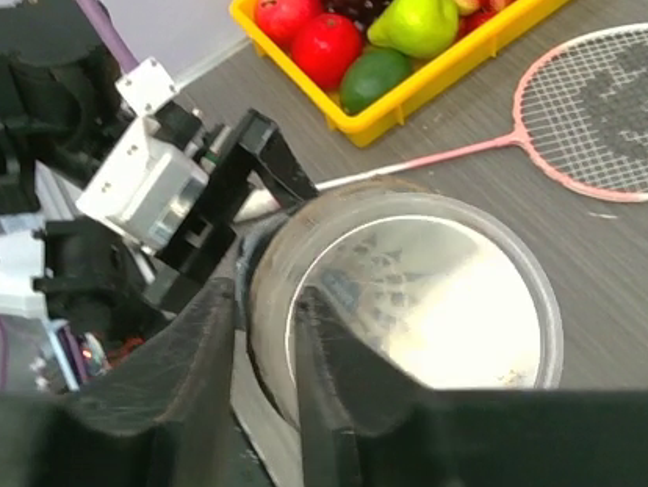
* **closest between the spot at (204, 28) and the spot at (540, 143):** the spot at (540, 143)
* **shallower of the spot at (232, 132) and the spot at (13, 296):** the spot at (232, 132)
* **the spot at (93, 301) distance from viewpoint:** 19.3 inches
* **farthest of the spot at (163, 288) and the spot at (119, 182):** the spot at (163, 288)
* **d(the spot at (93, 301), the spot at (232, 132)):** 9.9 inches
* **direct distance the spot at (204, 28)–the spot at (540, 143):** 17.7 inches
